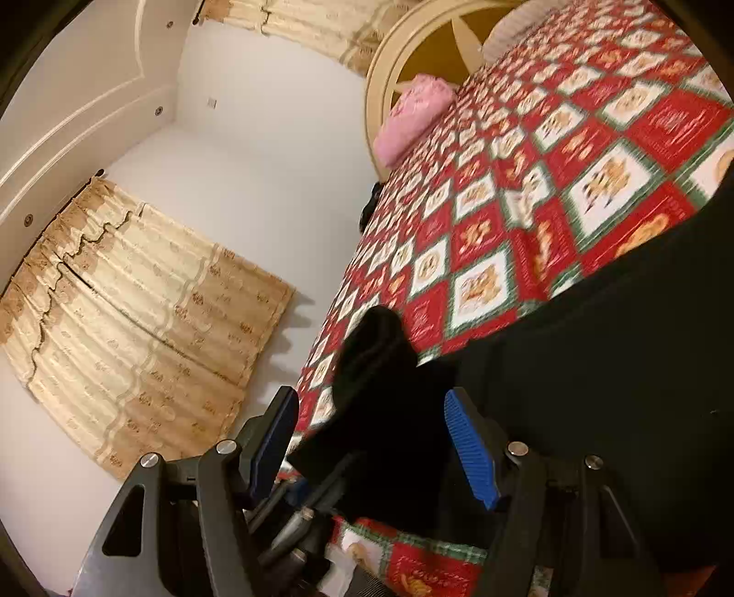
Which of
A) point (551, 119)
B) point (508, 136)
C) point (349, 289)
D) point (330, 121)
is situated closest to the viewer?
point (551, 119)

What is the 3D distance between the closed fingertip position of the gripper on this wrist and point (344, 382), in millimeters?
32

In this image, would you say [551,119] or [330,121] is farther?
[330,121]

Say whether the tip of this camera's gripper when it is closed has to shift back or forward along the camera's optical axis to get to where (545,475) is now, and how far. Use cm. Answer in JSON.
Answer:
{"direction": "back", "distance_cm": 7.1}

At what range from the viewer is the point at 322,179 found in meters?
2.090

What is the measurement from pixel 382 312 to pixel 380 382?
0.169 feet

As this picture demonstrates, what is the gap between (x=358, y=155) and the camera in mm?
1846

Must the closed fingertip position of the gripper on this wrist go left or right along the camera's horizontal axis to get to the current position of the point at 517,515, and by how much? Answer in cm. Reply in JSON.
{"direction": "right", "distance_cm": 3.4}

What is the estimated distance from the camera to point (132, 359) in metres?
1.094

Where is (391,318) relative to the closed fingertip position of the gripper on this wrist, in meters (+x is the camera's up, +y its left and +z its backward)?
(0.035, -0.012, -0.052)

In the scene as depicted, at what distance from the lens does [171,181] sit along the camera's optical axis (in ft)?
5.103

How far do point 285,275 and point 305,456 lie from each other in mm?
1802

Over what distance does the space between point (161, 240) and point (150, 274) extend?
0.801 feet

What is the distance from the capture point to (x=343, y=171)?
198.7 centimetres

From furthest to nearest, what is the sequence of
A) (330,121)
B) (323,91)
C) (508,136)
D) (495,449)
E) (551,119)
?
(330,121) > (323,91) > (508,136) > (551,119) > (495,449)

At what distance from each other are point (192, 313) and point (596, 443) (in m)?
1.674

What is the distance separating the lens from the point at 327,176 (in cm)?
206.4

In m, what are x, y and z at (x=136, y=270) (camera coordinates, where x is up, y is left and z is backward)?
(0.271, 1.386, -1.227)

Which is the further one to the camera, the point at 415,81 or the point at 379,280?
the point at 415,81

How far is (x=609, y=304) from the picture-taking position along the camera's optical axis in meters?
0.102

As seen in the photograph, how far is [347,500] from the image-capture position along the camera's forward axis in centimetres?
13.0

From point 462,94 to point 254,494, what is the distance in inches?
60.97

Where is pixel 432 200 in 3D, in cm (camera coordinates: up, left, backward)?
(23.4, -12.6, -52.9)

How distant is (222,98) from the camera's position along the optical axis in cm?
157.0

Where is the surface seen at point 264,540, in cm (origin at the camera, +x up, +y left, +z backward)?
(-15.2, 7.2, -13.6)

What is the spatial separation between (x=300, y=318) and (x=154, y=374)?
976 mm

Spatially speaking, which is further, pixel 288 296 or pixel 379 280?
pixel 288 296
